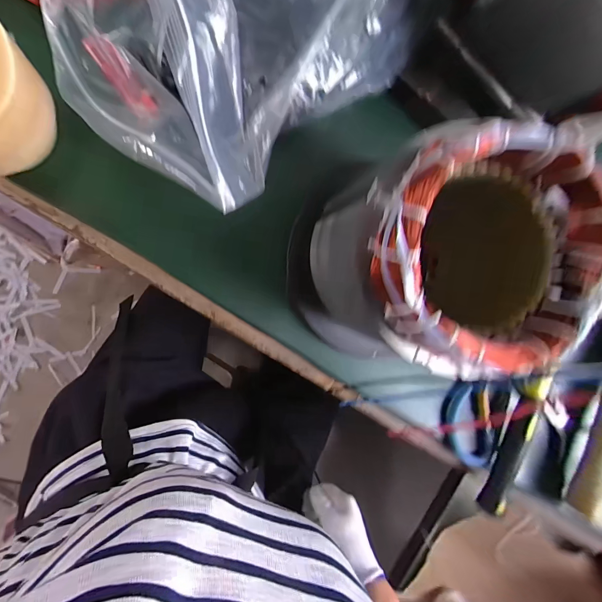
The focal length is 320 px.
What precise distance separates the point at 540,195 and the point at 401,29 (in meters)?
0.186

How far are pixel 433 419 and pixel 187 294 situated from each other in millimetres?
307

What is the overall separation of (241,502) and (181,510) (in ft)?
0.172

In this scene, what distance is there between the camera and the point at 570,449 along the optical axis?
47.3 cm

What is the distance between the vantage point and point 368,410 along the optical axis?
38.6 centimetres

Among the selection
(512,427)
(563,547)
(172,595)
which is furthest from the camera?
(563,547)

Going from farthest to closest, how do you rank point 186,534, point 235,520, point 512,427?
1. point 512,427
2. point 235,520
3. point 186,534

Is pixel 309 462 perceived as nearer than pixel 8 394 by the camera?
Yes

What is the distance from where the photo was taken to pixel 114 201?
415 millimetres

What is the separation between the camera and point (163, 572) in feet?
0.592

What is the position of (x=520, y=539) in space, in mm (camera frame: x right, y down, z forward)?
(355, 386, 608)

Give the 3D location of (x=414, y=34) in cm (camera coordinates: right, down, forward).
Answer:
(10.1, -24.1, 27.7)

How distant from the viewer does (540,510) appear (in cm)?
45.5

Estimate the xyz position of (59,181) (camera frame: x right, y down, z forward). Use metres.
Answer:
(-0.235, -0.117, 0.278)

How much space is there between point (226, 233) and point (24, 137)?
0.255m

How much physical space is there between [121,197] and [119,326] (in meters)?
0.204

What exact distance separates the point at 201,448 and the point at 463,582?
56.1 centimetres

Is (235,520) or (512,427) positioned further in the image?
(512,427)

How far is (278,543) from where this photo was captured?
24.2 centimetres

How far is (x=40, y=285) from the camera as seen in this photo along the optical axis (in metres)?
0.933

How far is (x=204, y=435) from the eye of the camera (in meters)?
0.439

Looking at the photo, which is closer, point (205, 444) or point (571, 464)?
point (205, 444)

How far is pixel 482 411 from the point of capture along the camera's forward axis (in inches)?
15.84
